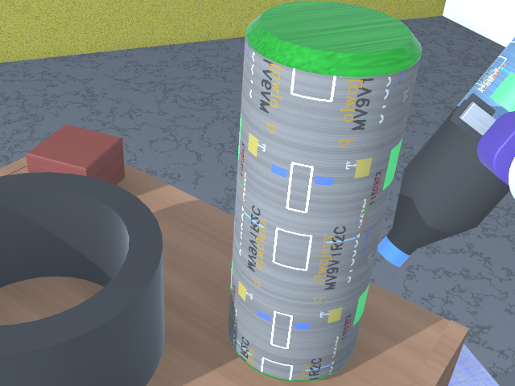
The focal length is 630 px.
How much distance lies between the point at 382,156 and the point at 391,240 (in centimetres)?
44.0

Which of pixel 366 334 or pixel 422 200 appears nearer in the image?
pixel 366 334

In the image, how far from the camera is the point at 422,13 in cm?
426.0

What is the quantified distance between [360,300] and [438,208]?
0.366 metres

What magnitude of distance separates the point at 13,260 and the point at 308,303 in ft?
0.445

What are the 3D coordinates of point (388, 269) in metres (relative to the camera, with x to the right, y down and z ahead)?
(0.431, 0.253, 2.063)

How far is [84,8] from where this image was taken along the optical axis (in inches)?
127.75

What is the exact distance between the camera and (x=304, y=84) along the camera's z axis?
17.1 centimetres

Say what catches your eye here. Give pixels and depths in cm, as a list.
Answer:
- can (314, 179): 18.6 cm

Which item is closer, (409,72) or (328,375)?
(409,72)

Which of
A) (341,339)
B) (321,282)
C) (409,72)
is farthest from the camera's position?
(341,339)

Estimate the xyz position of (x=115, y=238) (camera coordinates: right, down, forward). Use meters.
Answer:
(-0.058, 0.019, 0.255)

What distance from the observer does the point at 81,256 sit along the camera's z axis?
0.899 ft

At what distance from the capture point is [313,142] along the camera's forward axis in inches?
7.07

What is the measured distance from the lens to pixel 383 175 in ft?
0.638

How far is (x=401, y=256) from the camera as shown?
0.614 m

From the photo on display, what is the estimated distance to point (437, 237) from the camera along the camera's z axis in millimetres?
596

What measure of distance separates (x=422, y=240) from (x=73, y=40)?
305.6 centimetres
